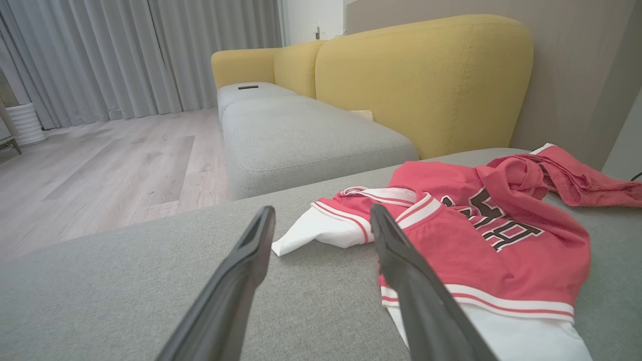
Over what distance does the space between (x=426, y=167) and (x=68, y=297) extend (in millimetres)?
453

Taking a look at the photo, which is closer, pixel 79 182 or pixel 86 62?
pixel 79 182

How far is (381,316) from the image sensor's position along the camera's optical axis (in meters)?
0.208

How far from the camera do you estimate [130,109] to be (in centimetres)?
303.2

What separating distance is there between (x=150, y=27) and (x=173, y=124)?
1.261 m

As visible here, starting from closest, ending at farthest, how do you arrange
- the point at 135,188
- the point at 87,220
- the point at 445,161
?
the point at 445,161 → the point at 87,220 → the point at 135,188

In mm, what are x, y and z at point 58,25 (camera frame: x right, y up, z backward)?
(-2858, 1815, -2451)

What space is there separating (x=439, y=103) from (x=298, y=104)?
71.1 cm

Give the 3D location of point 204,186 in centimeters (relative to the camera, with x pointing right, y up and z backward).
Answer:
(-60.7, 2.6, -127.9)

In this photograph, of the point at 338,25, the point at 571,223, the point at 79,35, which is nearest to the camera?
the point at 571,223

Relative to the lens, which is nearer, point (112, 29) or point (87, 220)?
point (87, 220)

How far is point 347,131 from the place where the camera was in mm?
776

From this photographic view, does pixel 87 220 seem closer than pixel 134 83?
Yes

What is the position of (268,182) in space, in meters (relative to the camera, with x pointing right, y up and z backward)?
(-0.130, 0.021, -0.612)

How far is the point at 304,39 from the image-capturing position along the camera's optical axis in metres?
2.490

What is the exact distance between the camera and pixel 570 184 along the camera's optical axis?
0.334 meters

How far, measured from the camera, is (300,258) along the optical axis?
0.886ft

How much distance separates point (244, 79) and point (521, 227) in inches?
110.95

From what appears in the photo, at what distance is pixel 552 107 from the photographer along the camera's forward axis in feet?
2.272

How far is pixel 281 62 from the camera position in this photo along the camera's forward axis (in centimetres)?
224.4

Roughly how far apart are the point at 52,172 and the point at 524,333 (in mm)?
2408

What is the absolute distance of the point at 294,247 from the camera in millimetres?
261

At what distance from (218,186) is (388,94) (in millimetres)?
927
